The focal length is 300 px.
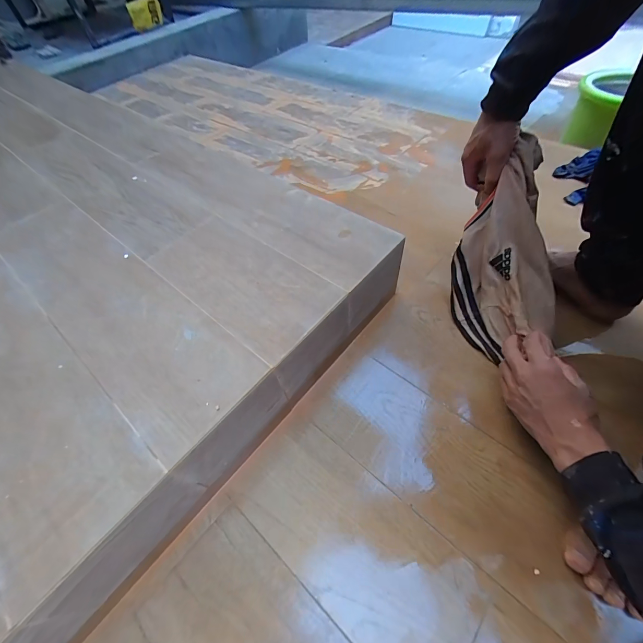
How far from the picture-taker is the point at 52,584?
25.9 centimetres

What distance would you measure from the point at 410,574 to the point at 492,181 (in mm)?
552

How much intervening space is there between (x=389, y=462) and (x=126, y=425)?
34.0cm

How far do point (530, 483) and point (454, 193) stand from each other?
2.271 ft

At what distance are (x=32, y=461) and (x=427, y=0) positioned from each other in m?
1.824

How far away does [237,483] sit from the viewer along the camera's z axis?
0.430m

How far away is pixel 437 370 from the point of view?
502 millimetres

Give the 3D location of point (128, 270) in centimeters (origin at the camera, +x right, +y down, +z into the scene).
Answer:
(-31.0, -8.3, 48.2)

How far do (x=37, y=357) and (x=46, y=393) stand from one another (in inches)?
2.54

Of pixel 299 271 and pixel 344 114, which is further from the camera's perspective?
pixel 344 114

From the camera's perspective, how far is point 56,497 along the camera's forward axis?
0.301 m

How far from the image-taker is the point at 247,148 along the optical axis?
3.275ft

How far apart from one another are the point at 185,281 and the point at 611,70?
1390 mm

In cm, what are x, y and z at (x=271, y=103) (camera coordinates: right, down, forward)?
(-20.1, -87.9, 120.9)

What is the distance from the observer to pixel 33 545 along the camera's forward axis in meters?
0.278

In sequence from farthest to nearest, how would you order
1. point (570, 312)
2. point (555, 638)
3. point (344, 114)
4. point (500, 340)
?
point (344, 114) → point (570, 312) → point (500, 340) → point (555, 638)

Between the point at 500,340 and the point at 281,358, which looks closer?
the point at 281,358

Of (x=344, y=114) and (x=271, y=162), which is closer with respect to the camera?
(x=271, y=162)

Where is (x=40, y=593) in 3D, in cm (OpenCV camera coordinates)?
(-24.0, 23.3, 25.6)

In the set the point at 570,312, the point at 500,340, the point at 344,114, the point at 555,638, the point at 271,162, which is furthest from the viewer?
the point at 344,114

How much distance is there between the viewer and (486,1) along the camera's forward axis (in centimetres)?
111.5

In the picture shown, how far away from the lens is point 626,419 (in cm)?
42.8

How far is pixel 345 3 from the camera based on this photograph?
131.2cm
